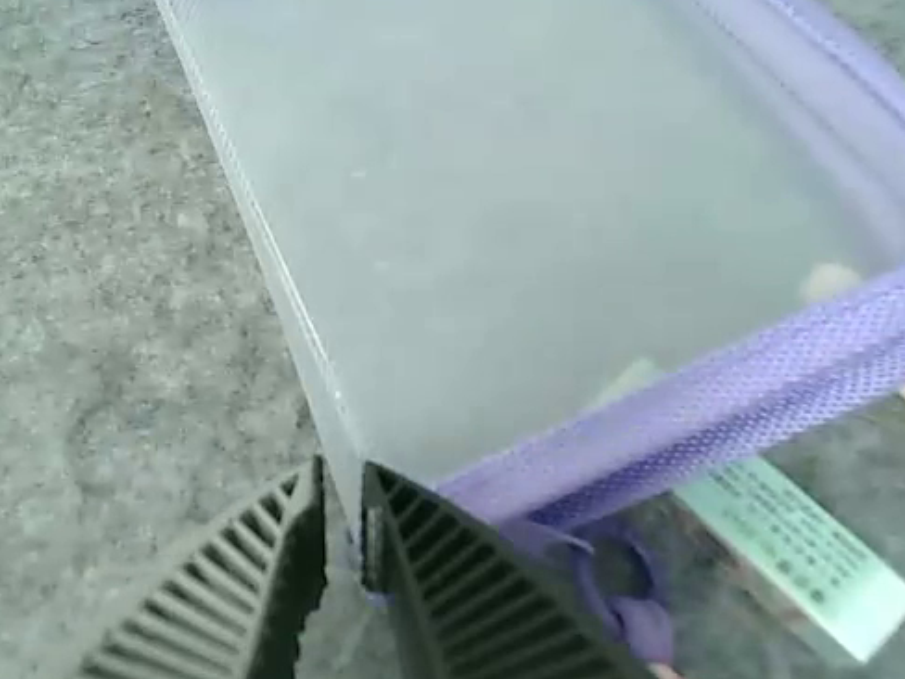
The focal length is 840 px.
<question>Judging by the image, how wide do you think the green-labelled eraser near [794, 551] is, in meters? No need to be exact.</question>
<answer>0.02 meters</answer>
<question>Identify whichever of the pouch near [544, 180] and the green-labelled eraser near [794, 551] lies farther from the camera.</question>
<answer>The pouch</answer>
<question>What's the as-the-crow-flies distance from the green-labelled eraser near [794, 551] to the pouch near [544, 180], in meters? No need to be exact.</question>
<answer>0.10 meters</answer>
